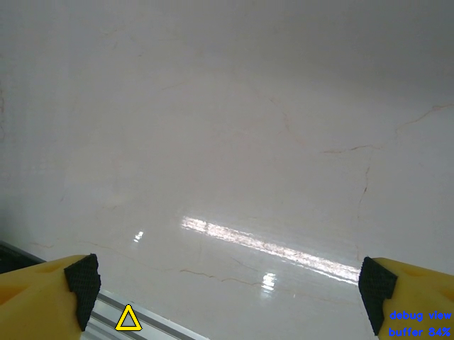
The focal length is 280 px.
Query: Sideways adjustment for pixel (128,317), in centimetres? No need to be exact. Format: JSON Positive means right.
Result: {"right_cm": -12}
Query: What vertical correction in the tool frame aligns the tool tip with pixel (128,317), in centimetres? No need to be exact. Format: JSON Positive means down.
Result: {"down_cm": 24}
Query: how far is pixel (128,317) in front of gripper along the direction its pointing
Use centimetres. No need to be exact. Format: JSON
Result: {"value_cm": 15}
